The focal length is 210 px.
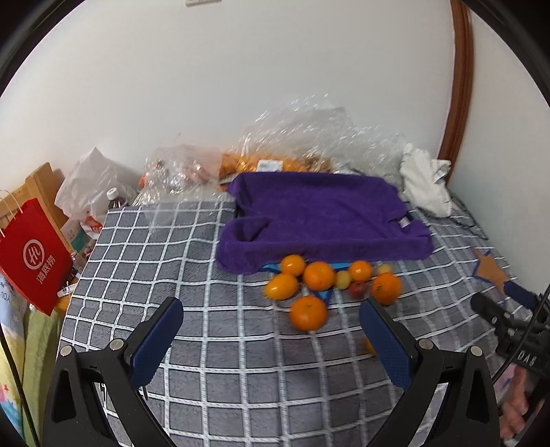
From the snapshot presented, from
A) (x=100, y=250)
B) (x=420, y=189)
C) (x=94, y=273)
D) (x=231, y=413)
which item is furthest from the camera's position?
(x=420, y=189)

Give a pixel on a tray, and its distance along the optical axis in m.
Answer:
(320,213), 0.382 m

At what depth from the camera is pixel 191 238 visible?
322 millimetres

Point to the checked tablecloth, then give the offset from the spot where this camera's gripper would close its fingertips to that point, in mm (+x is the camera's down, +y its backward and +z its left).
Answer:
(206,344), offset (84, -77, 73)

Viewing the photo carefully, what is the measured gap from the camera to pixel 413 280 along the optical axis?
0.901ft

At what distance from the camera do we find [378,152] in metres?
0.492

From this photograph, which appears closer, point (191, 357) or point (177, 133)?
point (191, 357)

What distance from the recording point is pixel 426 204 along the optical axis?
1.261 feet

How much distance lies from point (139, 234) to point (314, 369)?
35.1 centimetres

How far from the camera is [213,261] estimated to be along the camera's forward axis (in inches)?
11.58

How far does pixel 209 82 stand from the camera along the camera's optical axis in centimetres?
40.7

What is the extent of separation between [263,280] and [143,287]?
0.175 metres

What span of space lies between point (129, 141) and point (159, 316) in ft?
2.067

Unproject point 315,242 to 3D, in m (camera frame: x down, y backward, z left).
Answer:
(0.005, -0.283, -0.059)

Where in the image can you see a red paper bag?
(33, 254)

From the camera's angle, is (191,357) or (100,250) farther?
(100,250)

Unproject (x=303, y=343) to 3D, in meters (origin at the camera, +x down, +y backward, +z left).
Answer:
(0.117, -0.213, -0.035)

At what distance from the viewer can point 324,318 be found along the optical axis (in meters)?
0.220

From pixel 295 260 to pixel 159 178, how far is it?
0.320 metres

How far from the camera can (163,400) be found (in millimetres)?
153
